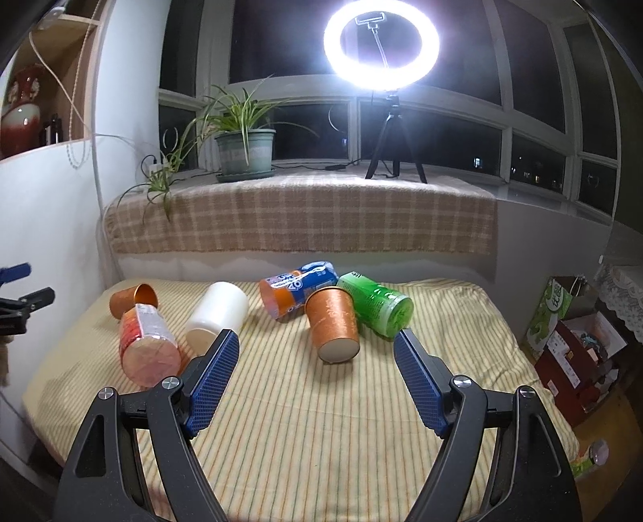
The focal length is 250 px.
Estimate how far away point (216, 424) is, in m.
0.21
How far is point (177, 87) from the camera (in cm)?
78.5
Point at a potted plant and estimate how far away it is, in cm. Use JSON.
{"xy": [245, 148], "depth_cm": 42.6}
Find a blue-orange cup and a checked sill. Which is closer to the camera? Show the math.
Blue-orange cup: pixel (297, 289), depth ≈ 37.4 cm
Checked sill: pixel (302, 216), depth ≈ 44.6 cm
Comparison: 37.4 < 44.6
Closer: blue-orange cup
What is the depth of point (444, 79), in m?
0.87
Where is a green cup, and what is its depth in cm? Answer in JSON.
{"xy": [376, 303], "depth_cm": 32.9}
